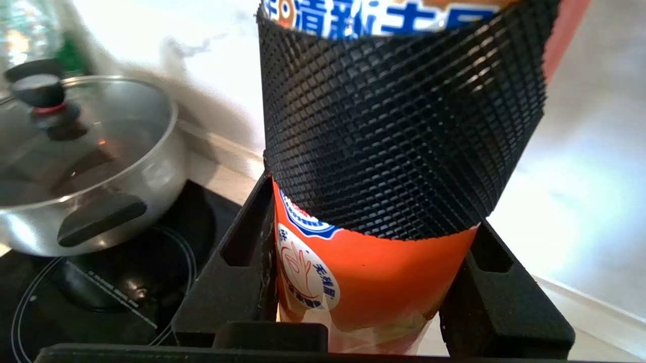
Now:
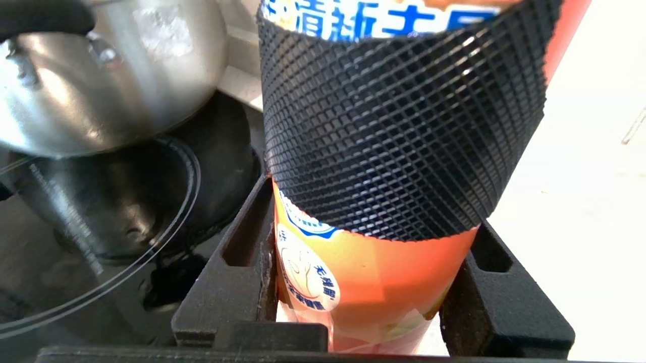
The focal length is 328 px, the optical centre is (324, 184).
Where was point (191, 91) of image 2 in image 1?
[177, 194]
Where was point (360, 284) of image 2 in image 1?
moved
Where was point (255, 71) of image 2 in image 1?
[210, 156]
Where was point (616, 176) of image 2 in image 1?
hidden
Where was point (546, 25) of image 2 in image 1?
on the gripper
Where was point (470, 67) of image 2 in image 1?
on the gripper
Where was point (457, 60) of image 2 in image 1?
on the gripper
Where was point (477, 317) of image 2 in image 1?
on the gripper
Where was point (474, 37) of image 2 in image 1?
on the gripper
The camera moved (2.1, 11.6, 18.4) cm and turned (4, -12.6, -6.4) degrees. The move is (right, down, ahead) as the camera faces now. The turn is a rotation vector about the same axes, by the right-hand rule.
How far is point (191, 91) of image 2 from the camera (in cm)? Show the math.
Same point in image 1: (177, 194)
Lens distortion: small
Corrected for the turn = (177, 194) rotated by (-4, 12.6, 6.4) degrees = (255, 204)
Shift in y = 204 - 91 = 113 px
Pixels from centre = 204 - 184 = 20 px
Depth = (focal length * move down - pixels from centre * move ahead) / shift = (328 * 11.6 - 20 * 18.4) / 113 = (3804.8 - 368) / 113 = 3436.8 / 113 = 30.4 cm
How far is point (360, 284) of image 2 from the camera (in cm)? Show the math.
Same point in image 1: it moved, so can't triangulate
Depth by eye ≈ 6.3 cm
